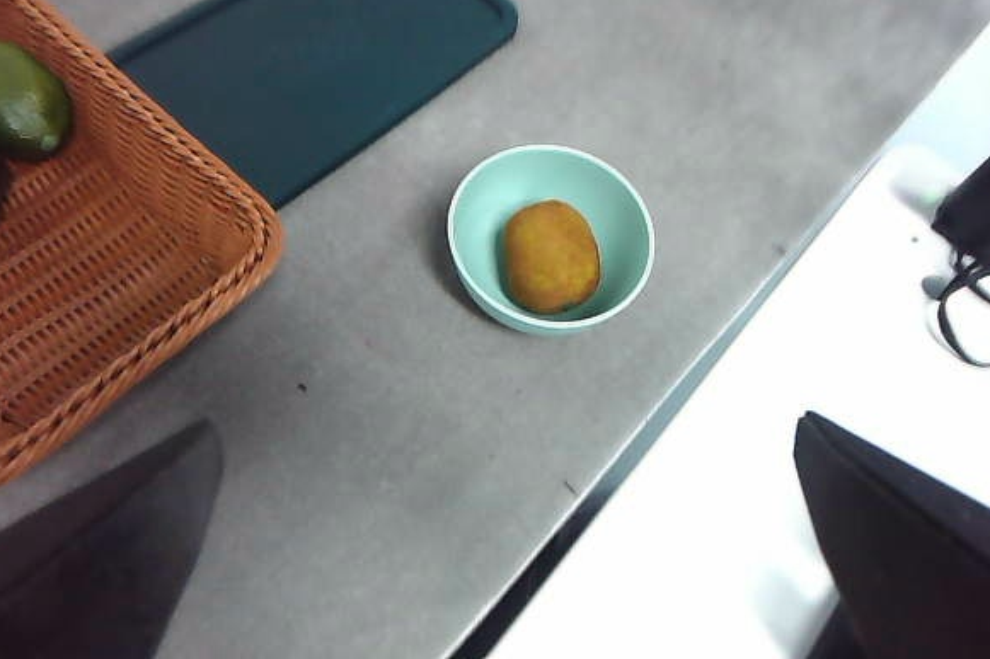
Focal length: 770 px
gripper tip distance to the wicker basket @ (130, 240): 39.6cm
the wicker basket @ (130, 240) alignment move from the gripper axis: left: 22.2cm, down: 8.1cm
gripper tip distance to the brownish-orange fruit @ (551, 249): 32.2cm
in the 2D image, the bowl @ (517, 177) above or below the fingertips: above
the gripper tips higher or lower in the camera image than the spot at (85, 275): lower
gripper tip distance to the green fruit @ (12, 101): 42.2cm
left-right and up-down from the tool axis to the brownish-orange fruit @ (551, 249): right: 2.1cm, down: 8.3cm
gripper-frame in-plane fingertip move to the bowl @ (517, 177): right: 0.2cm, down: 5.4cm
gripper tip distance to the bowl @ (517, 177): 36.3cm
